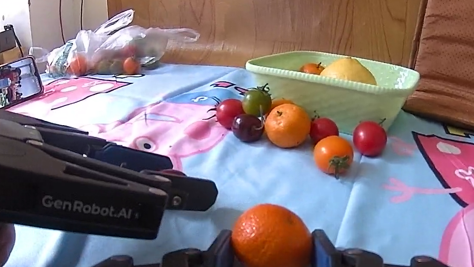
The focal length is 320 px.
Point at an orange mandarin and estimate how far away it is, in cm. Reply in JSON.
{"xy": [272, 242], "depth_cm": 11.8}
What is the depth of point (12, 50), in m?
0.551
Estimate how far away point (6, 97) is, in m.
0.365
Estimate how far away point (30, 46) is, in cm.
60.5
